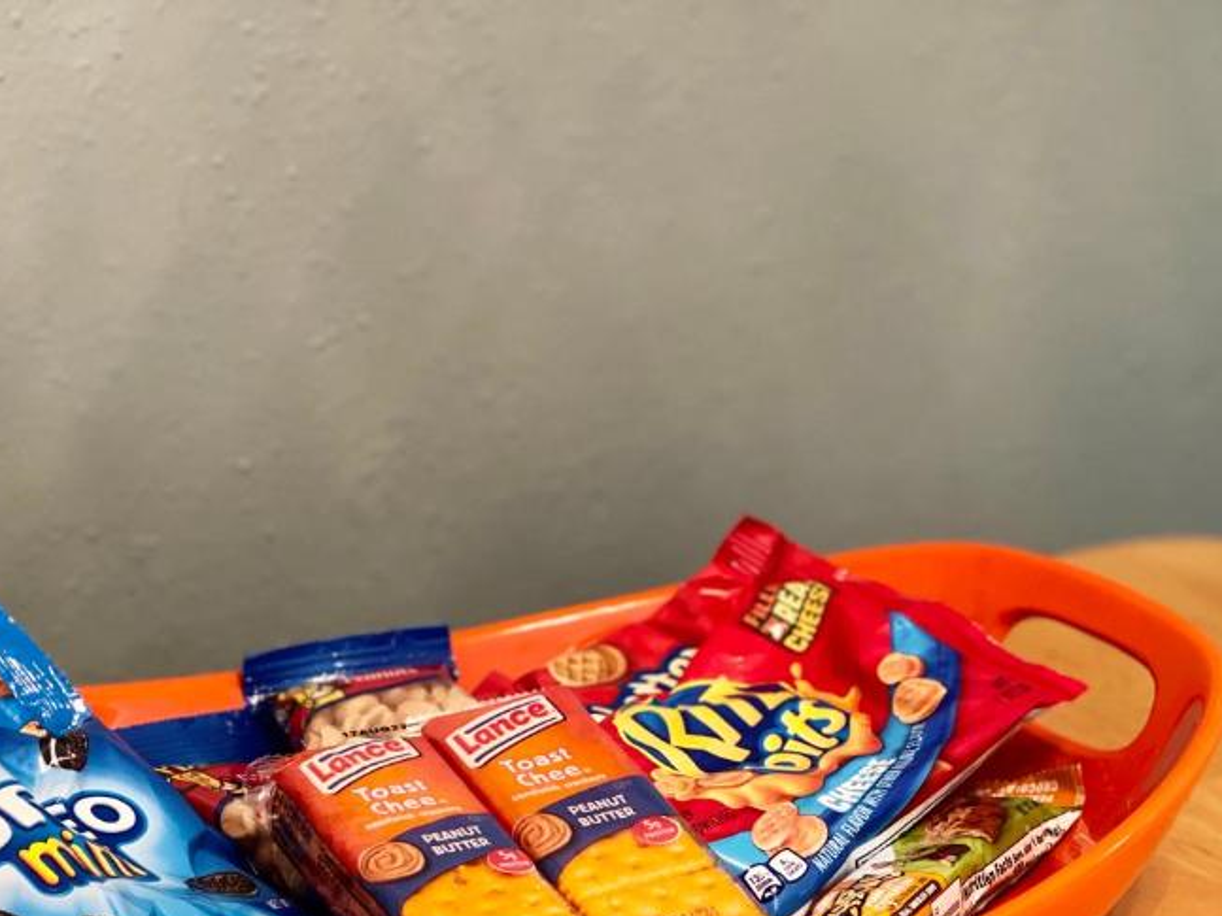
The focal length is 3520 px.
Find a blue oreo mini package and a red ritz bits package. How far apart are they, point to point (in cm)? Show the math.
Blue oreo mini package: pixel (19, 843), depth ~ 91.1 cm
Red ritz bits package: pixel (807, 709), depth ~ 103.9 cm
Gap in the image plane ~ 21.7 cm
Depth gap = 103.9 - 91.1 = 12.8 cm
Straight-line distance = sqrt(gap in the image plane**2 + depth gap**2) = sqrt(21.7**2 + 12.8**2) = 25.2 cm
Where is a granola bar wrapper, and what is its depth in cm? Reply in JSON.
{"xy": [941, 871], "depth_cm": 95.8}
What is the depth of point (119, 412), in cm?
126.2
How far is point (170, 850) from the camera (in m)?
0.94
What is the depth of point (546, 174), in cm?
133.2
